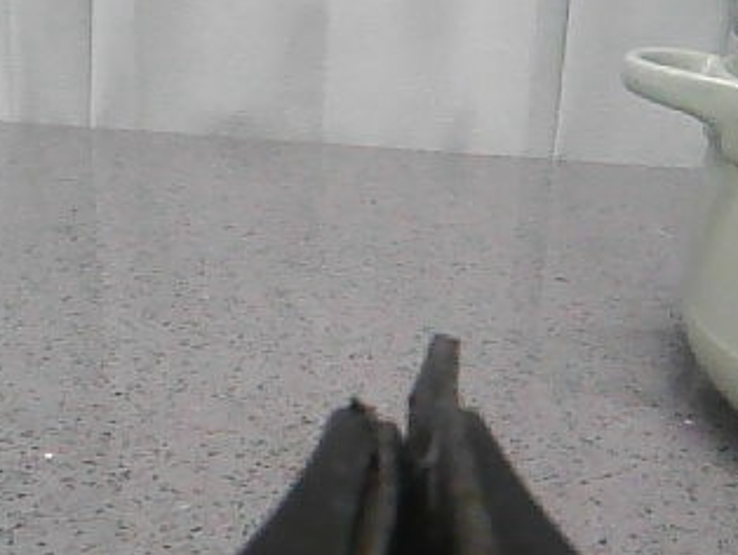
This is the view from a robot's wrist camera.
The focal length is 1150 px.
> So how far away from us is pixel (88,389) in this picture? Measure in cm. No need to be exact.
I'd estimate 41 cm.
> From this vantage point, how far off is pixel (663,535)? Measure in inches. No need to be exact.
Close to 13 in.
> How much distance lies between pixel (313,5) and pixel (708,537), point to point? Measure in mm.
Around 519 mm.
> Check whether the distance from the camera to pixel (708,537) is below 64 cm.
yes
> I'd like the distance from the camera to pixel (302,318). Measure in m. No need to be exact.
It's 0.48 m away.
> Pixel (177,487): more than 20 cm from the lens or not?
yes
